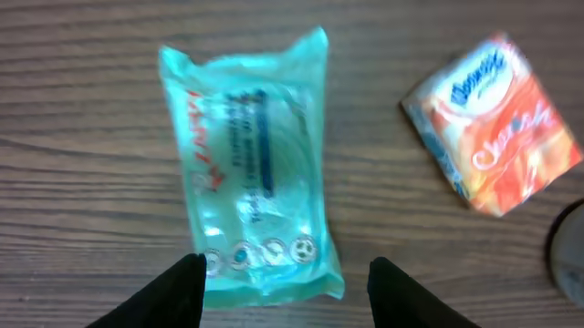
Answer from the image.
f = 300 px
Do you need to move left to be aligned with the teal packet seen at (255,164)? Yep.
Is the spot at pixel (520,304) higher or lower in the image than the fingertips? Lower.
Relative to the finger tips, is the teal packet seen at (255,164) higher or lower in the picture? Higher.
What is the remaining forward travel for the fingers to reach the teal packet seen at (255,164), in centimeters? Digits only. 5.0
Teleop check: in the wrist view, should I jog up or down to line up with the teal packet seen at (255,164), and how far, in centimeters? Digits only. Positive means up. 1.4
